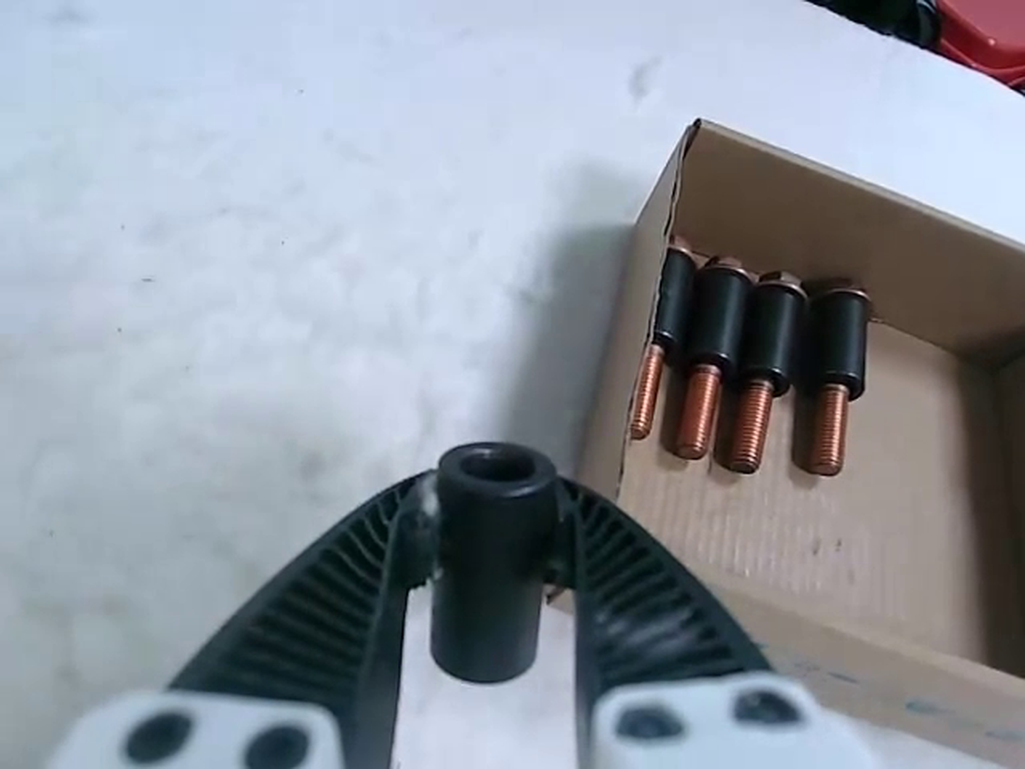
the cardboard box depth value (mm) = 234
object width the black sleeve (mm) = 20
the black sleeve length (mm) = 44
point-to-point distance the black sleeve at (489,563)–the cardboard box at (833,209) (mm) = 176
